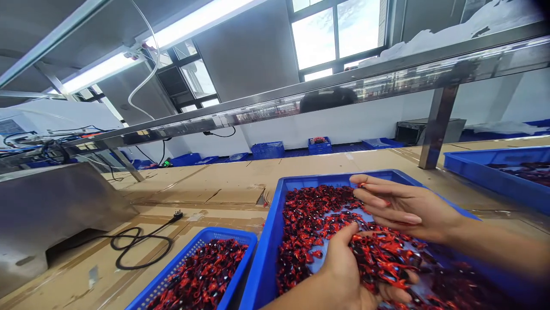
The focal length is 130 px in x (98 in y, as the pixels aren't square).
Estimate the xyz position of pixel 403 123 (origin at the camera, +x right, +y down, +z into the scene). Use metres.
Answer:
(3.090, -0.985, 3.117)

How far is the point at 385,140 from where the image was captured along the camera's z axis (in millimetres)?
3396

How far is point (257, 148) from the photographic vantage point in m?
2.908

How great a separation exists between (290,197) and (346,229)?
1.018 ft

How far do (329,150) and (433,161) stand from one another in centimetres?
214.8

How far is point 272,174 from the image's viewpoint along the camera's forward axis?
0.865m

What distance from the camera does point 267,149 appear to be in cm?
291.0

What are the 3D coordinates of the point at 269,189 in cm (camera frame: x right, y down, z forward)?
(-1.3, 22.8, 69.0)

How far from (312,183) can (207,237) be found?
0.433 metres

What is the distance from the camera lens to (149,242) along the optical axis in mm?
503

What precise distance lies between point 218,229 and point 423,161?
0.941 meters

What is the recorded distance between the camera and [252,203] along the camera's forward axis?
0.603m

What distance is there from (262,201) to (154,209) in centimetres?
64.2

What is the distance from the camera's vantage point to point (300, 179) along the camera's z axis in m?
0.559

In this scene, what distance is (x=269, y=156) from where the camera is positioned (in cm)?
290.6

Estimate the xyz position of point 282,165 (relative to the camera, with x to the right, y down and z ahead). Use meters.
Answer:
(0.080, 0.089, 0.986)

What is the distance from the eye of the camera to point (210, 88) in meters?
3.194

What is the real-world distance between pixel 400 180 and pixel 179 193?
3.774 feet
